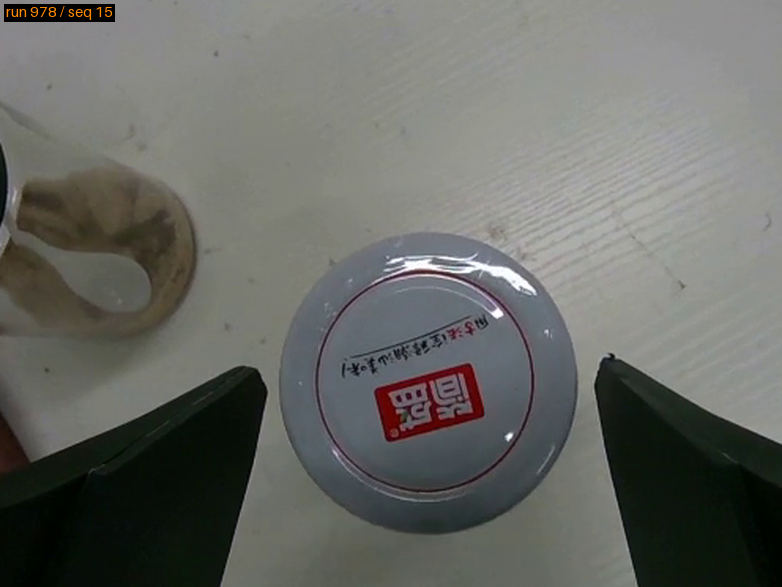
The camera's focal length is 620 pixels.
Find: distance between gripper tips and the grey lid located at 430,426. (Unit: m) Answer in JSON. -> {"answer_m": 0.03}
